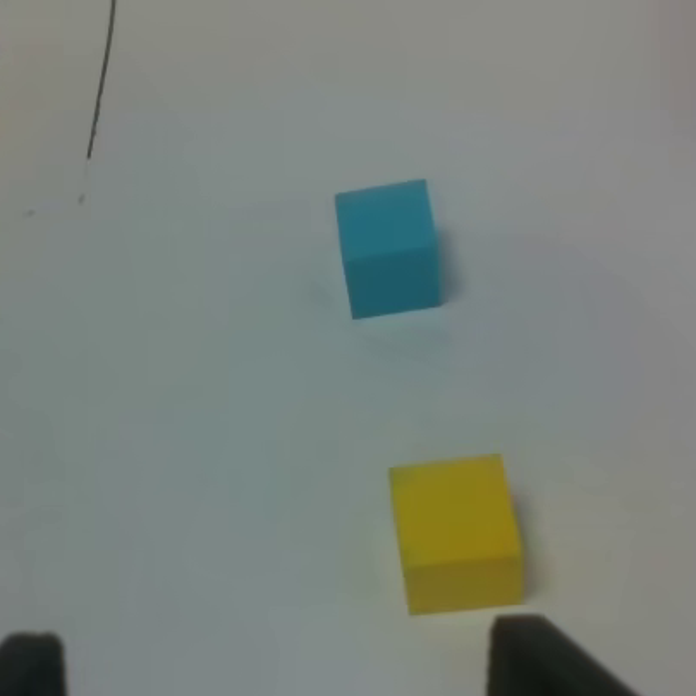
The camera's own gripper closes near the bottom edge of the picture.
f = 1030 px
<question>Is the sky-blue cube seen at (387, 248) located on the left relative to the gripper in this image? Answer yes or no.</question>
<answer>no</answer>
<question>Say whether the yellow cube seen at (456, 533) is left of the gripper. Answer yes or no.</question>
<answer>no</answer>
<question>Still short of the sky-blue cube seen at (387, 248) after the jaws advance 20 cm straight ahead? Answer yes or no.</question>
<answer>yes</answer>
